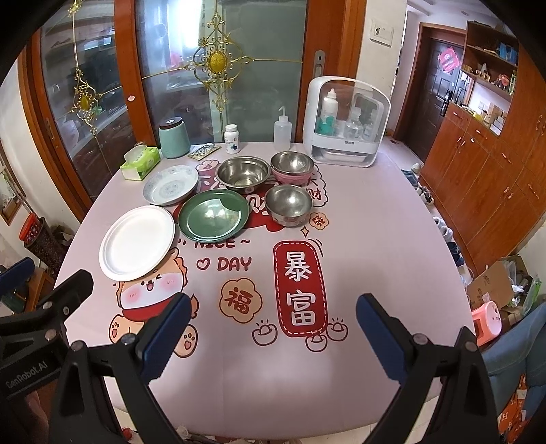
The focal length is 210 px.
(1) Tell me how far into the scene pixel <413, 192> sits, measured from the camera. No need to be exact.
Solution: approximately 0.62 m
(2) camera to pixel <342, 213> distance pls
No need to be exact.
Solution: approximately 0.53 m
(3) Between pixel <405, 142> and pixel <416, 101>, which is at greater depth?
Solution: pixel <405, 142>
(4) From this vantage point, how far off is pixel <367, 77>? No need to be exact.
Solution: approximately 0.53 m
